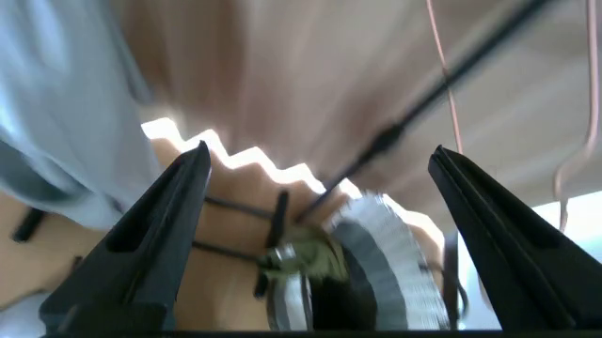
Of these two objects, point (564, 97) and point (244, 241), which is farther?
point (244, 241)

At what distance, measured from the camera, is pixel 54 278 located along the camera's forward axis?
0.852m

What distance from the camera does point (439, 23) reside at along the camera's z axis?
48.3 cm

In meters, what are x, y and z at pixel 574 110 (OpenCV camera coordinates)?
(0.564, -0.123, 0.618)

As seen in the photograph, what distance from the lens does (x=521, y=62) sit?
0.543 m

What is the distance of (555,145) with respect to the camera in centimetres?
71.1

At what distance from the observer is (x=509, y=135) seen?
0.722 metres

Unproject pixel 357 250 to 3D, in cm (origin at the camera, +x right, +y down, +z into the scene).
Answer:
(18.1, 24.7, 94.0)

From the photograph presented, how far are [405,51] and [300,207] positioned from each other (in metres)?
0.686

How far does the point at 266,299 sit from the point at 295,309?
0.394 meters

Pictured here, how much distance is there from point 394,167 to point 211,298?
2.335ft

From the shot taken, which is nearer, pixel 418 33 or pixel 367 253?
pixel 418 33

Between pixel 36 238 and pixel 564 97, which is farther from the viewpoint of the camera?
pixel 36 238

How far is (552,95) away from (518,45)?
165mm

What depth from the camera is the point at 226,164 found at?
1.068 meters

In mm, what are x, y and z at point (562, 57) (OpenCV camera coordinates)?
(458, -196, 523)

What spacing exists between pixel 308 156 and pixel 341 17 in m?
0.507

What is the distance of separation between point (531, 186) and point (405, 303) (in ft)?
1.639

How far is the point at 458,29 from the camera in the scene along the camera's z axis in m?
0.495

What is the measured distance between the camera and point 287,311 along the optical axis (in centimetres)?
72.1

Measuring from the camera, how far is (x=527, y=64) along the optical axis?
545 millimetres
